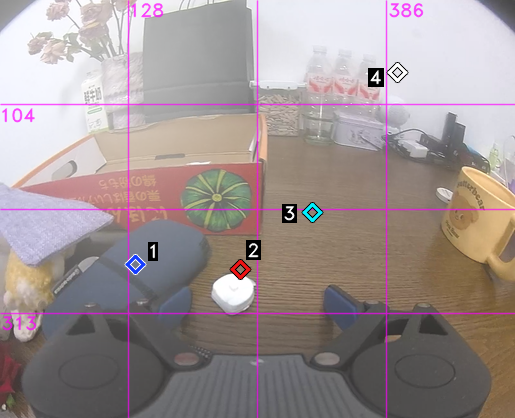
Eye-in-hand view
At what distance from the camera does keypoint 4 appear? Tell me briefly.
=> The depth is 44.0 cm.
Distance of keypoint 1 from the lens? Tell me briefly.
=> The depth is 14.4 cm.
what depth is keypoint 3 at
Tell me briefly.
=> Approximately 25.3 cm.
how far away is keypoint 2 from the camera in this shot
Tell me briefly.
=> It's 18.7 cm away.
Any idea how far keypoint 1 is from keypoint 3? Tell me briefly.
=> Around 18.3 cm.
